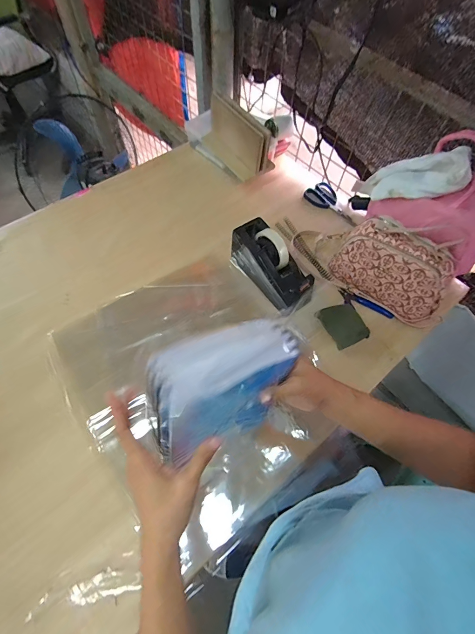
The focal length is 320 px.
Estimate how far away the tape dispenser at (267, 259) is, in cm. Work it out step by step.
Opposite edges: (234, 229), (307, 302)
Physical size across the line of sight: about 21.5 cm
Apparent size = sqrt((307 - 234)^2 + (302 - 229)^2) = 103 px
Depth = focal length * physical size / apparent size = 320 * 21.5 / 103 = 66.8 cm
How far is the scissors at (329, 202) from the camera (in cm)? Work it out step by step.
Opposite edges: (303, 196), (355, 223)
Physical size across the line of sight: about 15.8 cm
Apparent size = sqrt((355 - 303)^2 + (223 - 196)^2) = 59 px
Depth = focal length * physical size / apparent size = 320 * 15.8 / 59 = 85.7 cm
